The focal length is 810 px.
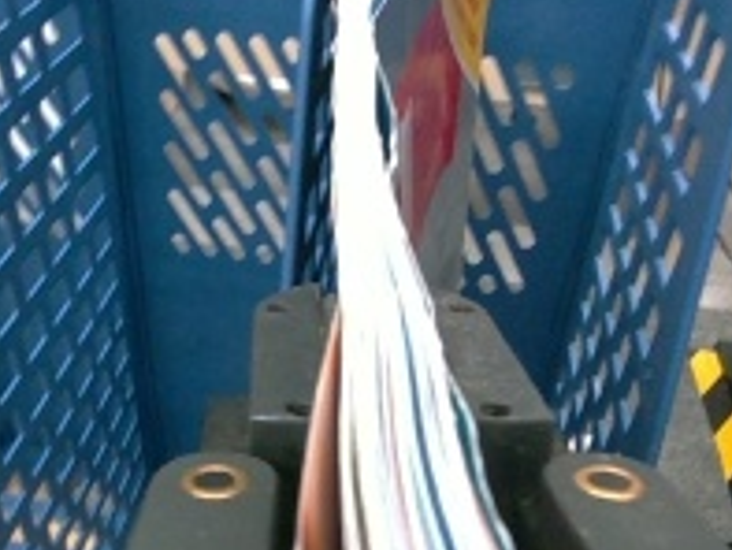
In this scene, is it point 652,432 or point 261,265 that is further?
point 261,265

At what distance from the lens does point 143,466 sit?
348mm

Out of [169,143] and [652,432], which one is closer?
[652,432]

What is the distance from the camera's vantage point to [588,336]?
25.6cm

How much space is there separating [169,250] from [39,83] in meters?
0.099

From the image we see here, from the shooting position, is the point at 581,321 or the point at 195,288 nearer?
the point at 581,321

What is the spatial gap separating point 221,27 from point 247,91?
0.022 meters

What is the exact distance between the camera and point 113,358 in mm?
300

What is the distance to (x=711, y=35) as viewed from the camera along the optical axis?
0.589ft

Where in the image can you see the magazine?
(399,414)

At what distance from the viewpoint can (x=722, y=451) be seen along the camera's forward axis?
1.284 m

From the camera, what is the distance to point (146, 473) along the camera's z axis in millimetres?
354

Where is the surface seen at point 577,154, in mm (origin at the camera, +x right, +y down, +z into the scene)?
(65, -37, 261)

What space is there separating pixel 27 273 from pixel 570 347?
0.175 meters

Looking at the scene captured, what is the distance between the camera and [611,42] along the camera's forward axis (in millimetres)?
241

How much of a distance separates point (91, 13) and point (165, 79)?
0.033 metres

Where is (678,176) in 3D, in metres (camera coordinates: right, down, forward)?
(0.070, -0.022, 0.190)

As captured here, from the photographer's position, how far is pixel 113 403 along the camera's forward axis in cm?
30.6
